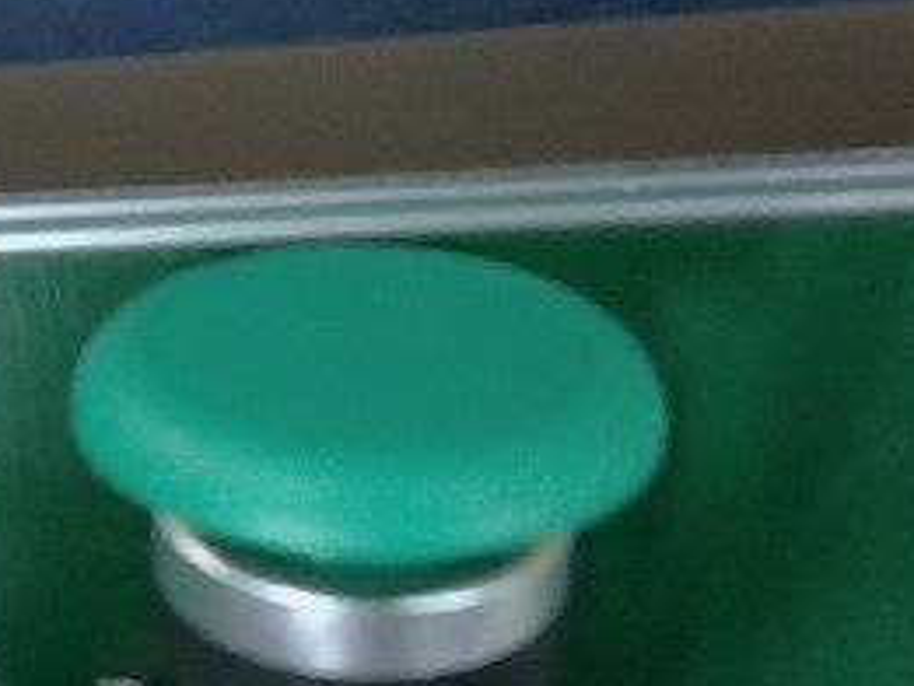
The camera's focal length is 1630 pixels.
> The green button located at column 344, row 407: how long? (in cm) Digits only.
4.4
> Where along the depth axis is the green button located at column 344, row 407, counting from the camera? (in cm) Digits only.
11.8
